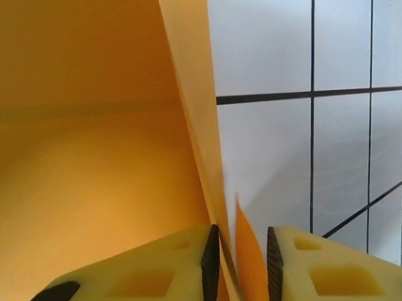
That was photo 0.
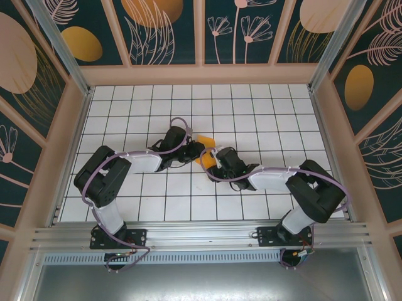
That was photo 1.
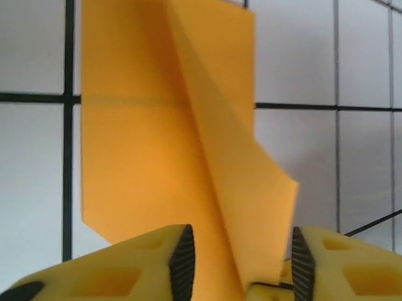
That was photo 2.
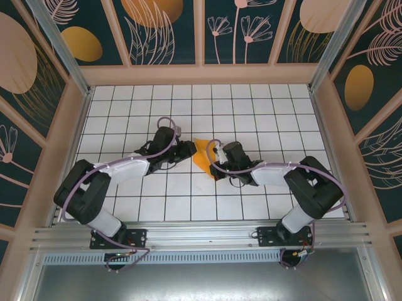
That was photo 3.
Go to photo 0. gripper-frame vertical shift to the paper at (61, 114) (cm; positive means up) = +2
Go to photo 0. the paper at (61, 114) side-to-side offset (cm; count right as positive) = -6
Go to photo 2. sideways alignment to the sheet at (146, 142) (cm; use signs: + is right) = -4
